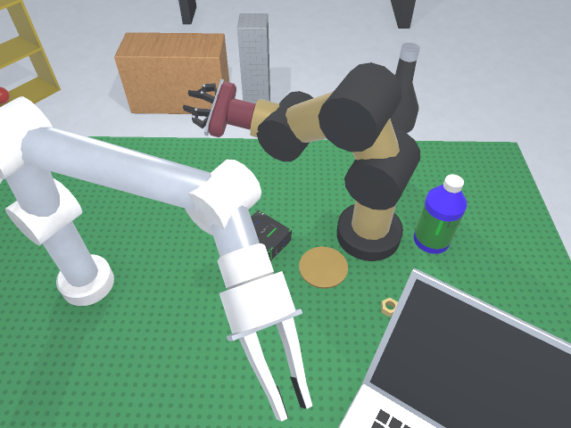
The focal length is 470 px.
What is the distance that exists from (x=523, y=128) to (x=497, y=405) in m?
1.911

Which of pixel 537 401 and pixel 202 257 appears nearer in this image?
pixel 537 401

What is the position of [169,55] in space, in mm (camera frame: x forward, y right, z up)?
(2031, -506, 688)

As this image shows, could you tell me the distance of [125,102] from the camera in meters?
2.317

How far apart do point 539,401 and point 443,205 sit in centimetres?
32.3

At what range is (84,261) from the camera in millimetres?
746

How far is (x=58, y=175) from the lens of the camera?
995mm

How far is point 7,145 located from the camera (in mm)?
507

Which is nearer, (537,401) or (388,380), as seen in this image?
(537,401)

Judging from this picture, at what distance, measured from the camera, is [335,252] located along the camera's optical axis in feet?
2.819

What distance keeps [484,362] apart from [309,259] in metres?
0.350

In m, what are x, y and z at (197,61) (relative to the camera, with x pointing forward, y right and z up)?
(2.036, -0.383, 0.666)

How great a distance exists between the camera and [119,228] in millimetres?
901

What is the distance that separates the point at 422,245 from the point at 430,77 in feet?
6.086

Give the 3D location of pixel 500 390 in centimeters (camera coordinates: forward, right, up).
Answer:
(59.0, 27.2, -22.2)

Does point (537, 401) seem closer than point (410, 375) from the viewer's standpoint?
Yes

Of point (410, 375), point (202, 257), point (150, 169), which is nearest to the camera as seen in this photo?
point (150, 169)

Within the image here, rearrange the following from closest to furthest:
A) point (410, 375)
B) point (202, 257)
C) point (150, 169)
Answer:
point (150, 169) → point (410, 375) → point (202, 257)

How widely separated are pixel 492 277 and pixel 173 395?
0.573m

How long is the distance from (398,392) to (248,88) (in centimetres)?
169.4

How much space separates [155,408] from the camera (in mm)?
682

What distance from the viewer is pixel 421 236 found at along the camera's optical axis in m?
0.850

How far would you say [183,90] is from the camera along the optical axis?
2152 mm
